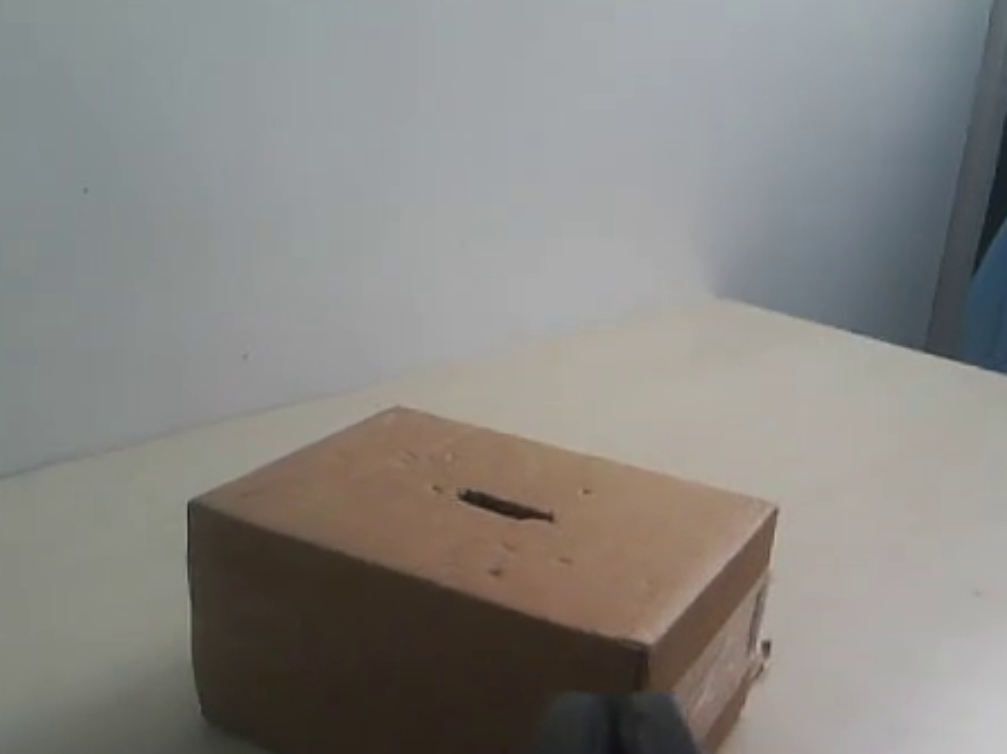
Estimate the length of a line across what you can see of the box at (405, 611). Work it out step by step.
Physical size ≈ 23.1 cm
Endpoints: (189, 556), (744, 698)
Size in the image = √((744 − 189)² + (698 − 556)²) = 573 px
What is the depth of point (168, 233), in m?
0.677
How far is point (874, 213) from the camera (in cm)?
133.1
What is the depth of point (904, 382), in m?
0.919
